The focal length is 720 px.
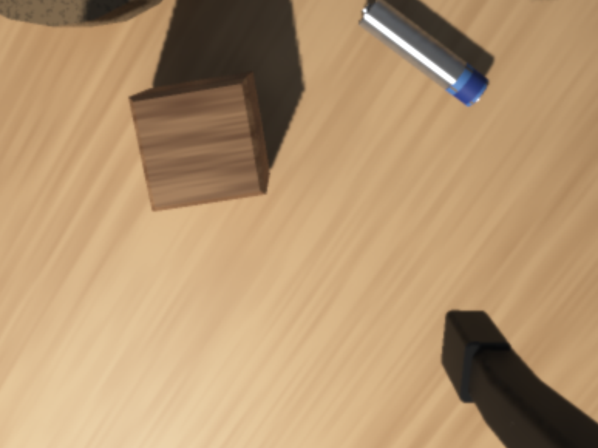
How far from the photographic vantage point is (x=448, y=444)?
0.883 ft

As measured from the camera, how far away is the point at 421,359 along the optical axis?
10.24 inches

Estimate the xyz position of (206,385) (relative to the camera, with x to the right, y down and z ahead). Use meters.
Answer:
(-0.034, 0.059, 0.263)

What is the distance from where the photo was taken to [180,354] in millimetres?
260

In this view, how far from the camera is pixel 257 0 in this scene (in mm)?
228

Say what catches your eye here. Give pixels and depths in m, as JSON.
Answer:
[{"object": "block", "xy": [201, 141], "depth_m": 0.205}, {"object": "battery", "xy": [424, 51], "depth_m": 0.222}]

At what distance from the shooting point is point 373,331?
0.845 ft

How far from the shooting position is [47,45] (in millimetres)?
231

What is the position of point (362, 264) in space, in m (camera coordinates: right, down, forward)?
(0.022, 0.014, 0.251)

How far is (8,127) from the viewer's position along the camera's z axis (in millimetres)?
238

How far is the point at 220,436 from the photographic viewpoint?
10.56 inches
